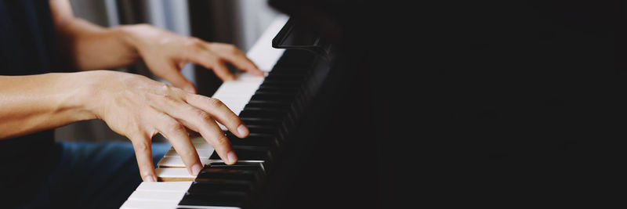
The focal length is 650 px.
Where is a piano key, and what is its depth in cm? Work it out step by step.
Position in the image: (220, 187)
Edges: (187, 189), (253, 185)
Apparent size = √((253 − 187)² + (189 − 185)²) = 66 px
True size ≈ 8.3 cm
Depth = focal length × true size / apparent size = 650 × 8.3 / 66 = 81.7 cm
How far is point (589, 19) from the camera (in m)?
0.737
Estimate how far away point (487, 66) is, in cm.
76.5
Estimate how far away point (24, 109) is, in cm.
93.3
